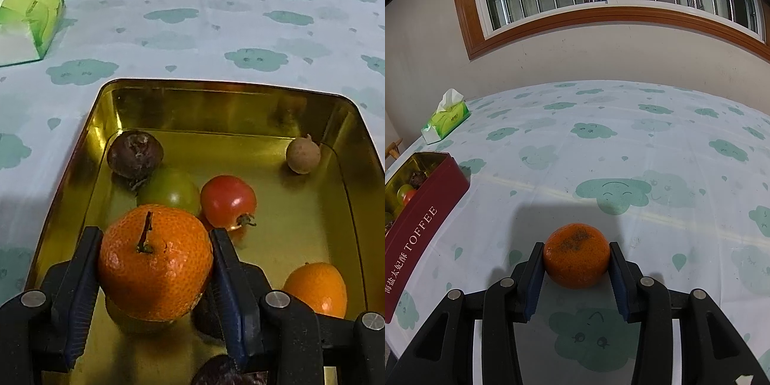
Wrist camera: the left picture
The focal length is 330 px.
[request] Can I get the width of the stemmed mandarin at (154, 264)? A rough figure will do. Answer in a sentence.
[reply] I'd estimate 34 mm.
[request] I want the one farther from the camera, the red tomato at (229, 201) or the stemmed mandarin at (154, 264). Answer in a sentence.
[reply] The farther one is the red tomato.
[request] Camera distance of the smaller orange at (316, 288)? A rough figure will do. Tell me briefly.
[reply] Close to 133 mm.
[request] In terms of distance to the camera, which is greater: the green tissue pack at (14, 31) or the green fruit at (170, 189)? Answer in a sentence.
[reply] The green tissue pack is the more distant one.
